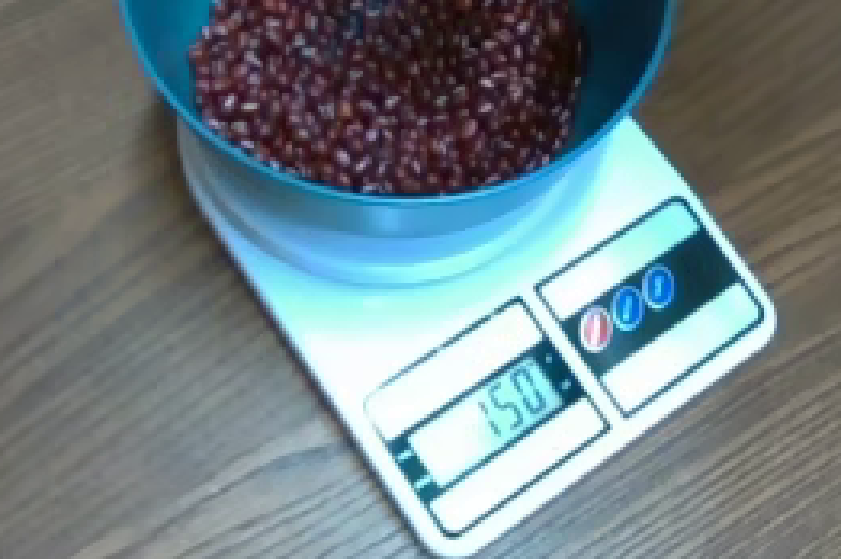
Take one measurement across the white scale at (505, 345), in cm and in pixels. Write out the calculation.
Actual size ≈ 14.9 cm
Edges: (302, 357), (641, 130)
Size in pixels = √((641 − 302)² + (357 − 130)²) = 408 px
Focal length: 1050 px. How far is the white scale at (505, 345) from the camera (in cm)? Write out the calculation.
Distance = focal length × actual size ÷ size in pixels = 1050 × 14.9 ÷ 408 = 38.3 cm
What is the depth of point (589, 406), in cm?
35.6
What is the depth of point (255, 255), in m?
0.355
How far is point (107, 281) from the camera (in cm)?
37.2
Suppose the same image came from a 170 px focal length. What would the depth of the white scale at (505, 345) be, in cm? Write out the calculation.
Distance = focal length × actual size ÷ size in pixels = 170 × 14.9 ÷ 408 = 6.2 cm
